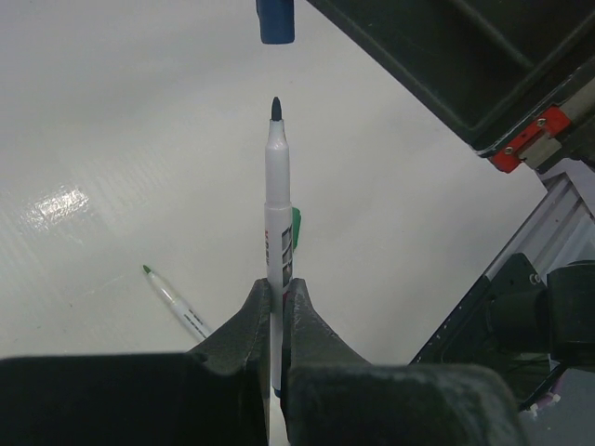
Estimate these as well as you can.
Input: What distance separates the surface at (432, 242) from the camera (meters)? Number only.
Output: 0.402
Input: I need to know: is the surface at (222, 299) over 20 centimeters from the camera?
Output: Yes.
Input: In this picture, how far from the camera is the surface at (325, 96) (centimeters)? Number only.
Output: 39.3
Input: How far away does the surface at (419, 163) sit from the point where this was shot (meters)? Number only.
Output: 0.427
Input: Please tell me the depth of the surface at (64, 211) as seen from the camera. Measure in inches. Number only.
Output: 10.1
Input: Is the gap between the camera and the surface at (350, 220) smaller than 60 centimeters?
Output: Yes.
